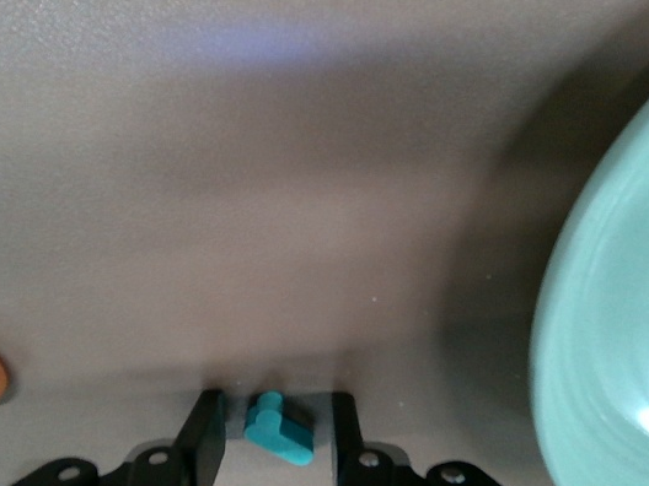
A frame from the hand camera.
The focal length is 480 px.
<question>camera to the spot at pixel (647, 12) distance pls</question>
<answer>11.5 centimetres from the camera.</answer>
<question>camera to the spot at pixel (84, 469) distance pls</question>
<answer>10.9 centimetres from the camera.</answer>
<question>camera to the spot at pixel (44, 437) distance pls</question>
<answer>15.7 centimetres from the camera.</answer>
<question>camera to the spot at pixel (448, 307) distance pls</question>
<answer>14.3 centimetres from the camera.</answer>
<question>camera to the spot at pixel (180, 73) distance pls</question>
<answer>11.7 centimetres from the camera.</answer>
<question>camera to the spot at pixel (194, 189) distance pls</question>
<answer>12.8 centimetres from the camera.</answer>
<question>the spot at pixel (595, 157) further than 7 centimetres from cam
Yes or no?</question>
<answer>Yes</answer>
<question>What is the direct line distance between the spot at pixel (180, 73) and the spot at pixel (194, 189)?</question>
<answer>It's about 3.0 centimetres.</answer>
